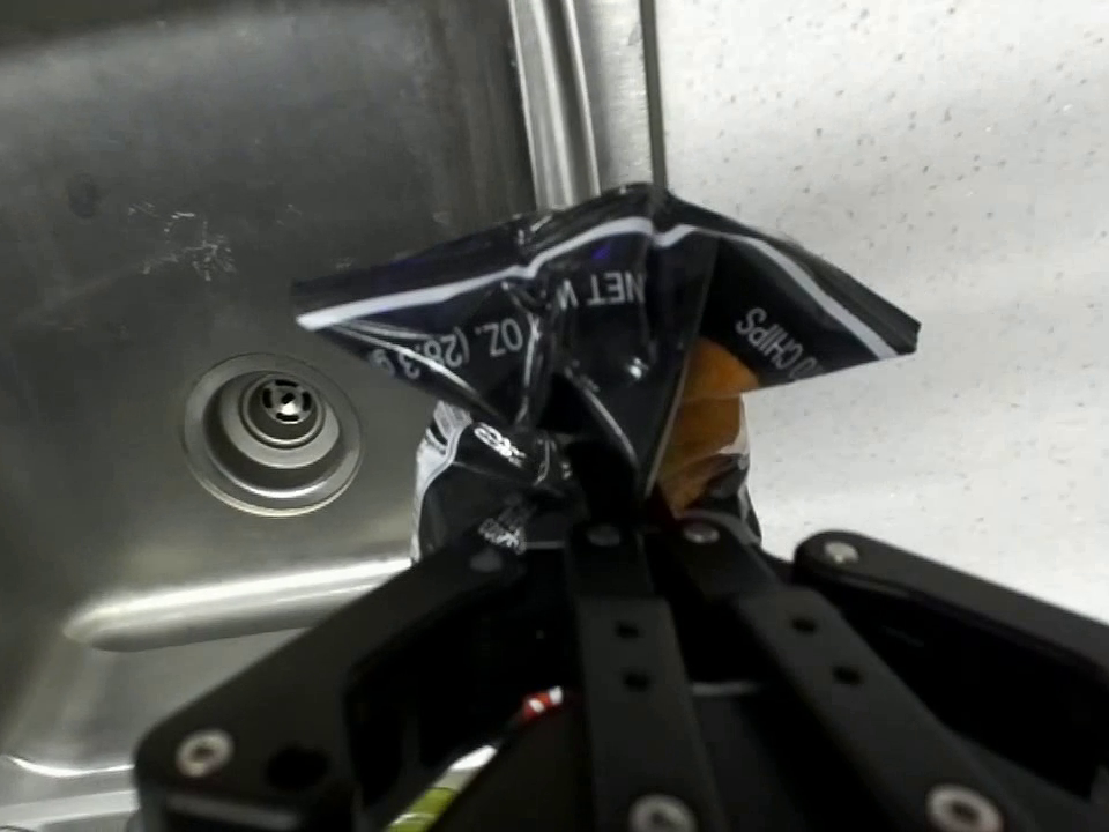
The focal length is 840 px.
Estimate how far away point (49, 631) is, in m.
0.569
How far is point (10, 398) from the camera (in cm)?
51.2
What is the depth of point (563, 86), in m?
0.311
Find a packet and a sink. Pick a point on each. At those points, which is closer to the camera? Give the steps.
Packet: at (588, 305), depth ≈ 13.5 cm
Sink: at (565, 128), depth ≈ 31.9 cm
Depths: 13.5 < 31.9
Answer: packet
